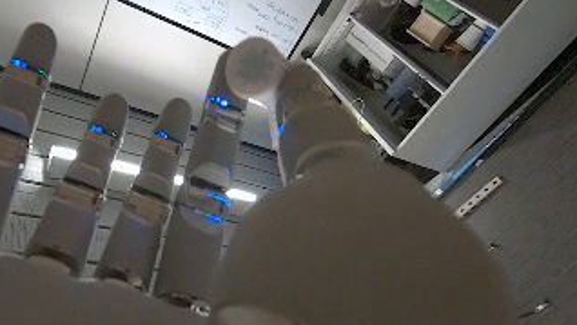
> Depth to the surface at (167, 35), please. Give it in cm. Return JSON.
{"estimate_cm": 239.0}
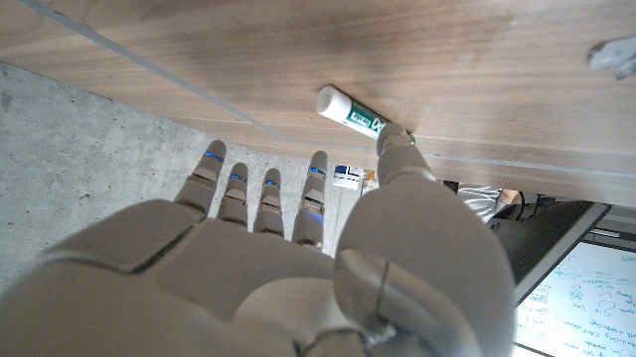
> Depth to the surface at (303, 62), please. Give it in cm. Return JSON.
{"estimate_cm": 12.8}
